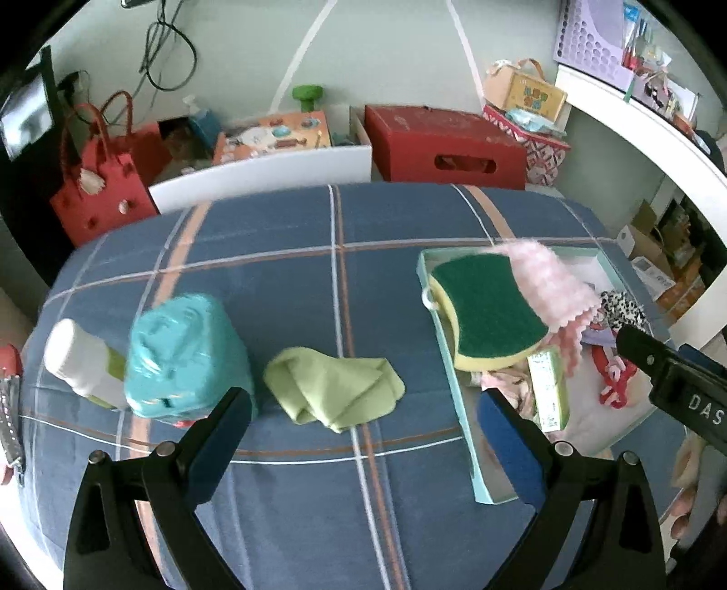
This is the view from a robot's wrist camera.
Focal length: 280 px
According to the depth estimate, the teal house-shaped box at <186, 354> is 14.1 centimeters from the camera.
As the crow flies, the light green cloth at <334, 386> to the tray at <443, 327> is 9.8 centimeters.
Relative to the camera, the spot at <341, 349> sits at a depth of 23.6 centimeters.
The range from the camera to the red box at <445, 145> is 45.1 centimeters.
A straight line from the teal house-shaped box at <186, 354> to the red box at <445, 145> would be 53.4 centimeters long.
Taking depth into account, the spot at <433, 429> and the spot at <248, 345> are 17.3 centimeters apart.
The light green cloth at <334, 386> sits 19.9 centimeters from the camera.
